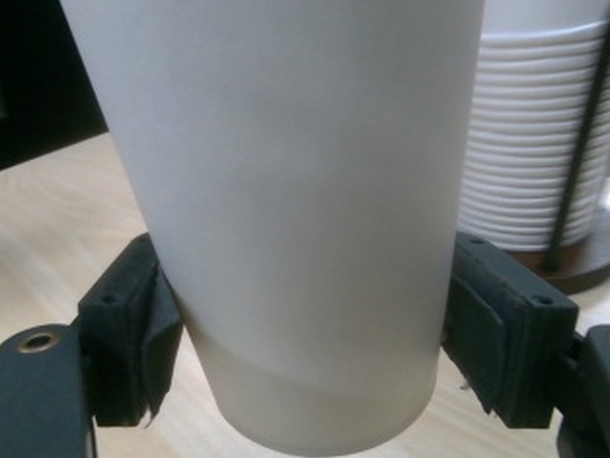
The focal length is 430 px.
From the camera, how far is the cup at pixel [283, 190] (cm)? approximately 4.8 cm
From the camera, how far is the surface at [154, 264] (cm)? approximately 7.0 cm
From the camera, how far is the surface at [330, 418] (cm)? approximately 6.9 cm
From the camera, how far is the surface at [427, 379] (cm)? approximately 7.7 cm
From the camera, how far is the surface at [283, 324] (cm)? approximately 5.8 cm
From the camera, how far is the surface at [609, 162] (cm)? approximately 20.5 cm
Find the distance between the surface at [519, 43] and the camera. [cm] approximately 17.3 cm
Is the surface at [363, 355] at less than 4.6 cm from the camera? no
